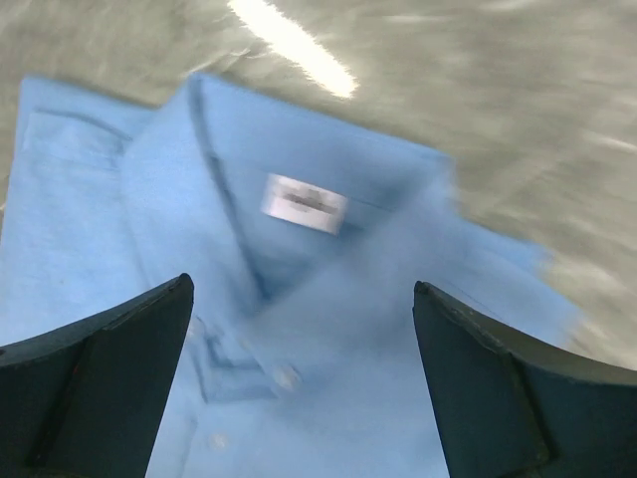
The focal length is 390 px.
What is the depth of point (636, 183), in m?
0.21
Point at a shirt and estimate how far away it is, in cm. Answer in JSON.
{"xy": [300, 382], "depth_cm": 20.9}
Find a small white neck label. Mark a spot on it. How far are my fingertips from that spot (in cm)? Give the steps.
Where the fingertips would meet: at (301, 288), depth ≈ 14.9 cm
Small white neck label: at (295, 201), depth ≈ 20.4 cm
Forward = object depth − fingertip depth = 20.4 − 14.9 = 5.5 cm
Right of the fingertips ≈ -0.6 cm
Down from the fingertips ≈ -3.8 cm
Straight-line distance = √(forward² + right² + down²) = √(5.5² + (-0.6)² + (-3.8)²) = 6.7 cm
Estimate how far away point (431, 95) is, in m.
0.19
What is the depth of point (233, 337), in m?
0.20
